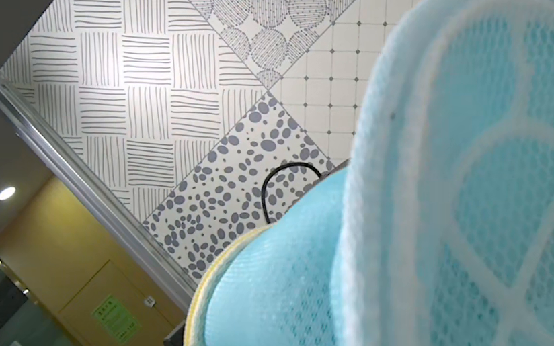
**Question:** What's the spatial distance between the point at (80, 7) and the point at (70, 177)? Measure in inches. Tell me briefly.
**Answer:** They're about 10.2 inches apart.

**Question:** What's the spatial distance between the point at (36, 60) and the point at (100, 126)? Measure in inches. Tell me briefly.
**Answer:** They're about 5.6 inches apart.

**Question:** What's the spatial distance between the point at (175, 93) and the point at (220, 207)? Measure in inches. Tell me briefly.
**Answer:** They're about 7.5 inches apart.

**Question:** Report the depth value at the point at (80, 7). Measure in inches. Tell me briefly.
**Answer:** Depth: 32.7 inches.

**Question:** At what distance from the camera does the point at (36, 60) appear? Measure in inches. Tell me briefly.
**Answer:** Roughly 34.5 inches from the viewpoint.

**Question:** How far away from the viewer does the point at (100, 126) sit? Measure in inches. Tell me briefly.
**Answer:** 34.1 inches, roughly.

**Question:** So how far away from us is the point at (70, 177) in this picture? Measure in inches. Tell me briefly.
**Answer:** The point at (70, 177) sits about 34.4 inches away.

